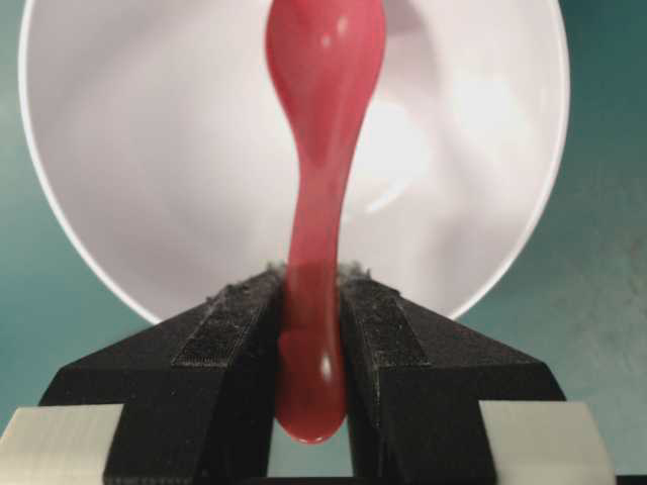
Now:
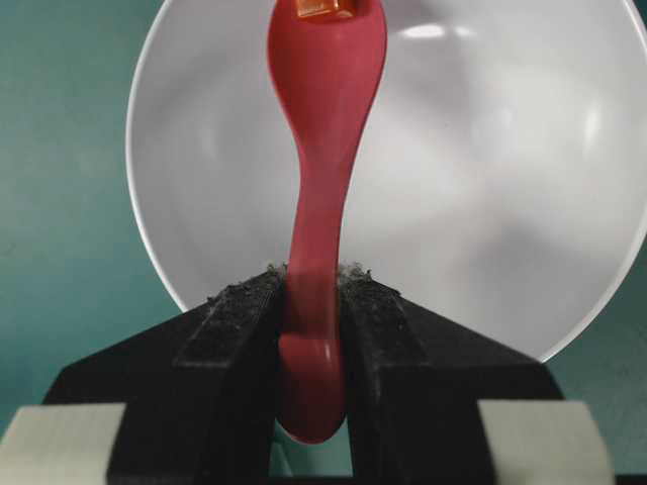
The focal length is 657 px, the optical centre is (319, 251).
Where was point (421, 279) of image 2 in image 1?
[353, 242]
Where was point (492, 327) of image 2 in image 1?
[420, 292]
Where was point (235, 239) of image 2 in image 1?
[157, 211]
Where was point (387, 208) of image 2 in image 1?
hidden
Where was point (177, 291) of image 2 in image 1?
[96, 269]
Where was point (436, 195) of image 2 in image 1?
[366, 154]
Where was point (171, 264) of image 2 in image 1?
[88, 241]
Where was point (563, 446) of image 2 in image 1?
on the gripper
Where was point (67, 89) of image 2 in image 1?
out of view
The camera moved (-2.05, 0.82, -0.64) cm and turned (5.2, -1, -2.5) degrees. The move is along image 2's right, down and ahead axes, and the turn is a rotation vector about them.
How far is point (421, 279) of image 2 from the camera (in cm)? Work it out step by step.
In image 1: (353, 242)
Lens distortion: small
Corrected for the turn = (353, 242) rotated by (-5.2, 1, 2.5) degrees = (364, 303)
Shift in x = 364 - 421 = -57 px
Pixels from centre = 364 - 319 = 45 px
Depth = (focal length · move right - pixels from centre · move ahead) / shift = (657 · (-2.05) - 45 · (-0.64)) / (-57) = (-1346.85 - (-28.8)) / (-57) = -1318.05 / (-57) = 23.1 cm
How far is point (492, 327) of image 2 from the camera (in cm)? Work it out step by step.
In image 1: (420, 292)
Lens distortion: small
Corrected for the turn = (420, 292) rotated by (-5.2, 1, 2.5) degrees = (430, 357)
Shift in x = 430 - 492 = -62 px
Pixels from centre = 430 - 319 = 111 px
Depth = (focal length · move right - pixels from centre · move ahead) / shift = (657 · (-2.05) - 111 · (-0.64)) / (-62) = (-1346.85 - (-71.04)) / (-62) = -1275.81 / (-62) = 20.6 cm
